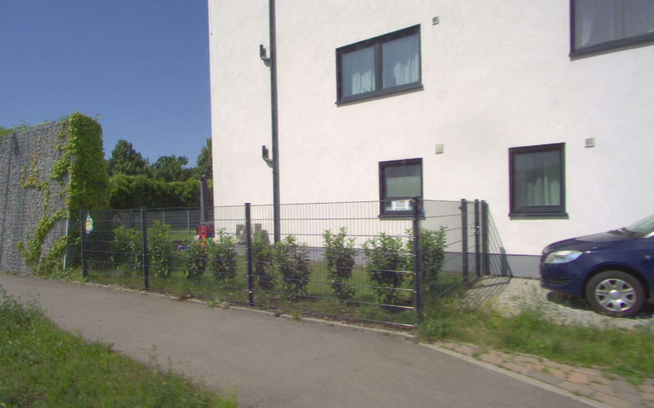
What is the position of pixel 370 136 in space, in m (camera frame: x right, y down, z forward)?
(1.04, -1.56, 9.39)

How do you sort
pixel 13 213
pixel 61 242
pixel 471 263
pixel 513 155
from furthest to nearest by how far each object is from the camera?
pixel 13 213 → pixel 61 242 → pixel 513 155 → pixel 471 263

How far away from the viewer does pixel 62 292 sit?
6767mm

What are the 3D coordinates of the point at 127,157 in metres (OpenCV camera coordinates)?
(-29.48, -6.63, 55.72)

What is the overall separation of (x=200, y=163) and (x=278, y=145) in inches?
2219

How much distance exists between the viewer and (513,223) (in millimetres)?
7743

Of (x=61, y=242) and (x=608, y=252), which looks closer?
(x=608, y=252)

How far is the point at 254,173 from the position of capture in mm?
11356

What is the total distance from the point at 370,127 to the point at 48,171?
799 cm

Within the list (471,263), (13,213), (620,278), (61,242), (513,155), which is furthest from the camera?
(13,213)

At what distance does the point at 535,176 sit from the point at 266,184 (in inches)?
265

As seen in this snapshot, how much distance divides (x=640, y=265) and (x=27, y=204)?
12.5 m

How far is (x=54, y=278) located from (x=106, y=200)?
209cm

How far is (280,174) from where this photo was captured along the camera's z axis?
35.5 feet

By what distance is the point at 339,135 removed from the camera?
32.2 ft

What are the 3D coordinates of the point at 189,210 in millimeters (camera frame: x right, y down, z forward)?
(-11846, 519, 32590)

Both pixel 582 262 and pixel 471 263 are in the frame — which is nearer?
pixel 582 262

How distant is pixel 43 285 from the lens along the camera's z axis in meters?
7.47

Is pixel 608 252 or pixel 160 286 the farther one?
pixel 160 286

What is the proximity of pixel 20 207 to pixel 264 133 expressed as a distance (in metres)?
6.75

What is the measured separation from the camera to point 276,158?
423 inches

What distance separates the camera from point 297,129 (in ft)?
34.5

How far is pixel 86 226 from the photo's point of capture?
7.91 meters
